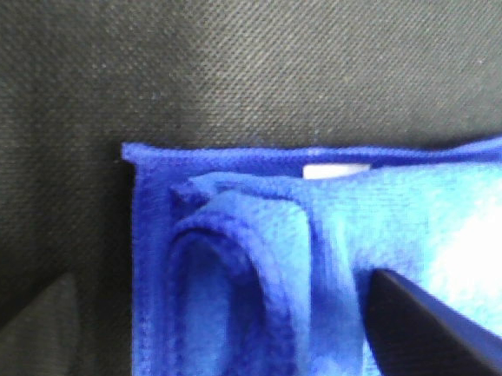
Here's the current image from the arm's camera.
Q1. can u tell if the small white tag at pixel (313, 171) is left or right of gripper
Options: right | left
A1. right

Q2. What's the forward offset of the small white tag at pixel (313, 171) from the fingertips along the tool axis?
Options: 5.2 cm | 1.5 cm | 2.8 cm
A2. 2.8 cm

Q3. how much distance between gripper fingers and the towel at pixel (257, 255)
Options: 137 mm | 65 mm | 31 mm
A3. 31 mm

